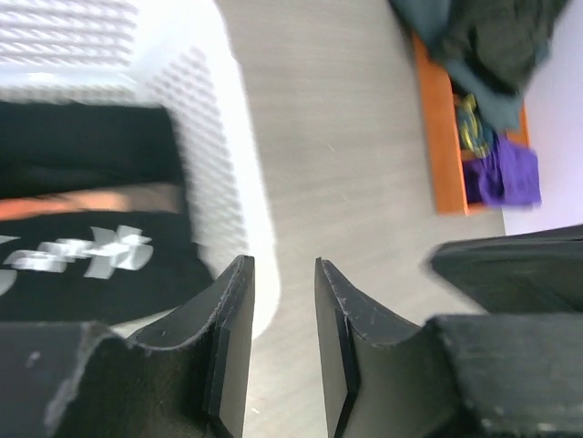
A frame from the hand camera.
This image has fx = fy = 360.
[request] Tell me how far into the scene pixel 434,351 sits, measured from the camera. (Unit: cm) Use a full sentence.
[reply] Measured from the camera, pixel 434,351 is 3.7cm away.
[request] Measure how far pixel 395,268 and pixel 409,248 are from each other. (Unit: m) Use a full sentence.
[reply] The actual distance between pixel 395,268 and pixel 409,248 is close to 0.043m.
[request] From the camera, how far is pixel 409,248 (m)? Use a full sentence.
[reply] Pixel 409,248 is at a depth of 0.528m.
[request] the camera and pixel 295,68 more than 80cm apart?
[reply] nope
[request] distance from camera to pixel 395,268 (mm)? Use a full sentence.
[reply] The camera is separated from pixel 395,268 by 508mm.
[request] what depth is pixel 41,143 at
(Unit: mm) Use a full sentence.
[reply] From the lens, pixel 41,143 is about 218mm away.
